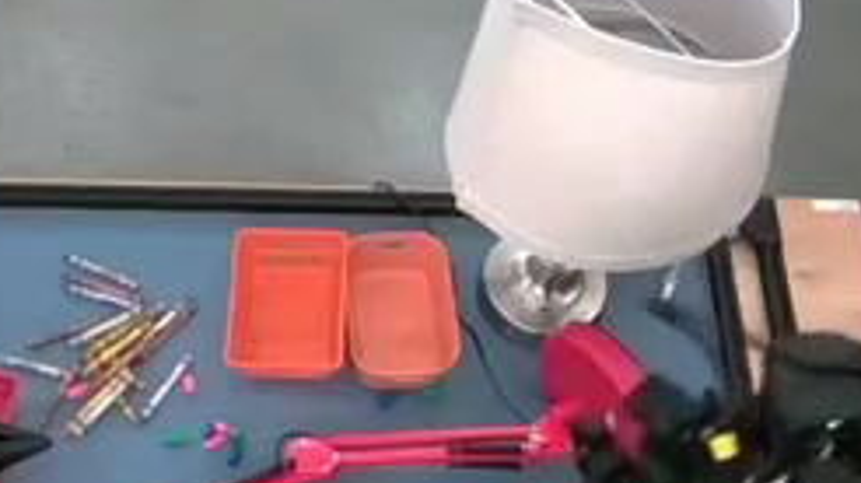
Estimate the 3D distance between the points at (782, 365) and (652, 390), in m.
0.08
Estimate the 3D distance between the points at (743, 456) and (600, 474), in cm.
9.1
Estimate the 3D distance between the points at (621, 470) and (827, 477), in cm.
27.2
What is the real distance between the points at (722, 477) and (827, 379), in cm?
9.5
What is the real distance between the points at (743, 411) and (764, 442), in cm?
2.7
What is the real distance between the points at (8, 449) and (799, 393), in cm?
57.3
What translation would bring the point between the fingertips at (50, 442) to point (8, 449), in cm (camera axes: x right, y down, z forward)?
-3.1, 0.5, -1.3
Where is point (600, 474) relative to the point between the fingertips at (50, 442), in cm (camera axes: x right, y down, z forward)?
40.1, 1.3, -14.9
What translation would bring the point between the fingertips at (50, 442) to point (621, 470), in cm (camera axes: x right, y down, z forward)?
41.7, 1.1, -14.1
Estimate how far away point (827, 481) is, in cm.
91.8
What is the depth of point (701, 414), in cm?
68.5
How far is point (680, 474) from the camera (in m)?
0.72
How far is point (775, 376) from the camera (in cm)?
69.1
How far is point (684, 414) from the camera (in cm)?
68.5
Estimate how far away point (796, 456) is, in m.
0.74
